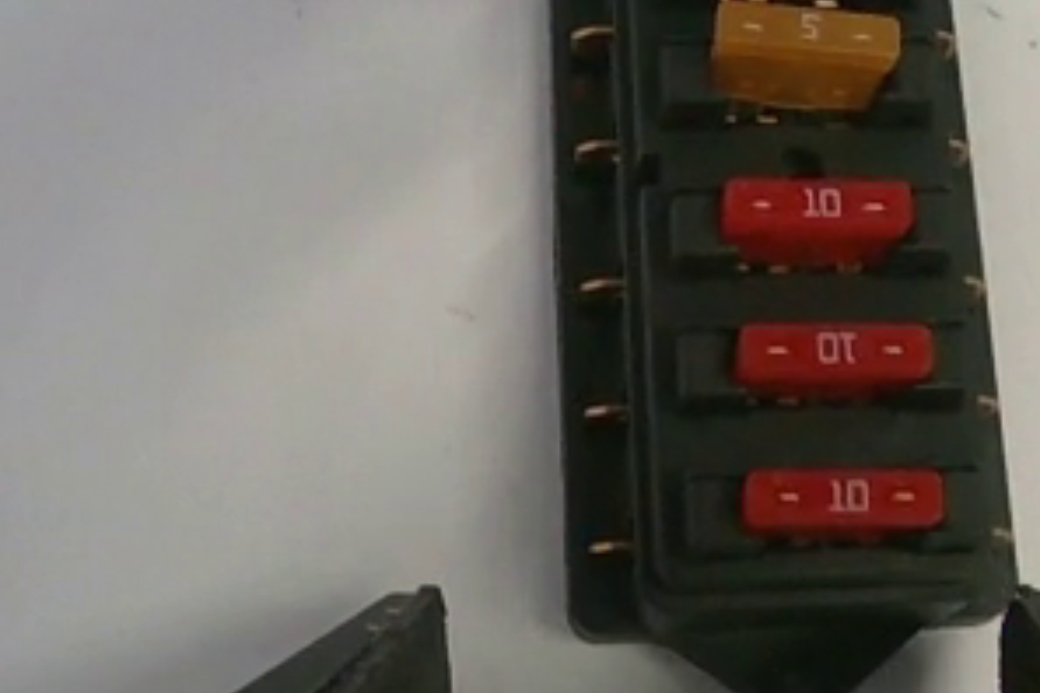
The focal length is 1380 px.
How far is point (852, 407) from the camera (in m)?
0.15
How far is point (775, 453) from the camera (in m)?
0.15
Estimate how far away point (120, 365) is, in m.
0.17
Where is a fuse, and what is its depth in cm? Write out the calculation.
Position in the image: (810, 57)
Edge pixels: (712, 49), (890, 66)
Span in pixels = √((890 - 712)² + (66 - 49)²) = 179 px
Physical span ≈ 2.0 cm
Depth = focal length · physical span / span in pixels = 1380 · 2.0 / 179 = 15.4 cm
